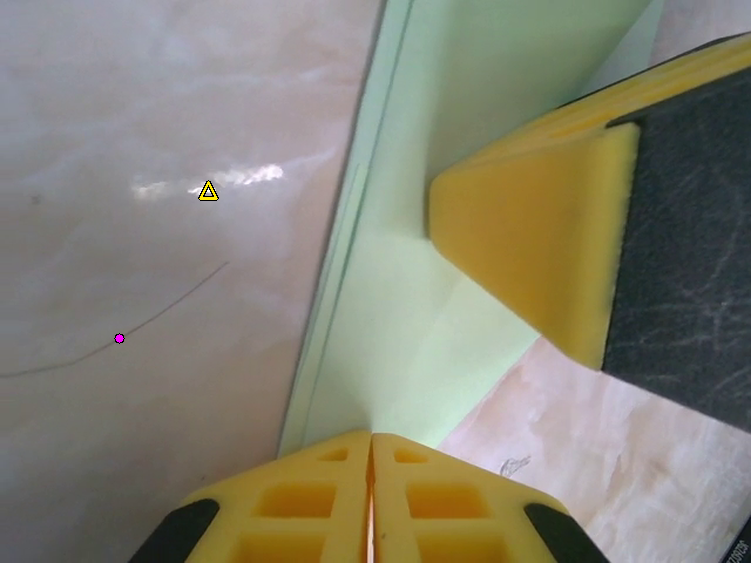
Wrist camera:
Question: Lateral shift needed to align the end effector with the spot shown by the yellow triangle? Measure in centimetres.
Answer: Around 2.4 cm to the left.

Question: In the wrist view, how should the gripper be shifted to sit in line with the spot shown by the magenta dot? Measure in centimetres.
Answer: Approximately 3.5 cm to the left and 3.7 cm up.

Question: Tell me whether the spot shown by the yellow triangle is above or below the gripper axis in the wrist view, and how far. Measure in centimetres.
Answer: The spot shown by the yellow triangle is 5.5 cm up.

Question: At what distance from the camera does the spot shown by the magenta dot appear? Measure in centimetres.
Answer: The spot shown by the magenta dot sits about 6.3 cm away.

